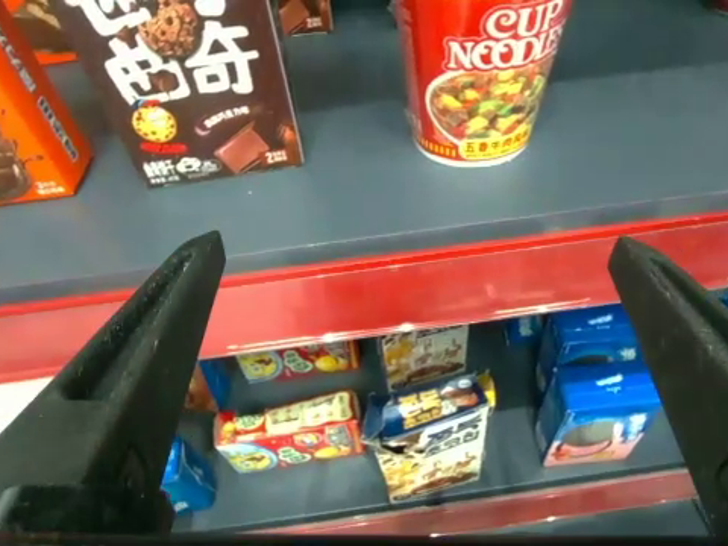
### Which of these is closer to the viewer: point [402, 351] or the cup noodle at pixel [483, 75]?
The closer one is the cup noodle at pixel [483, 75].

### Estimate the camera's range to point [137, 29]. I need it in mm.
It's 210mm away.

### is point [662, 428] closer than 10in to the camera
no

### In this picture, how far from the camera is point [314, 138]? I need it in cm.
Depth: 29.4cm.

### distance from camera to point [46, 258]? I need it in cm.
Point [46, 258] sits about 24.7cm away.

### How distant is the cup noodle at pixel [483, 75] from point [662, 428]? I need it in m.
Around 0.543m.

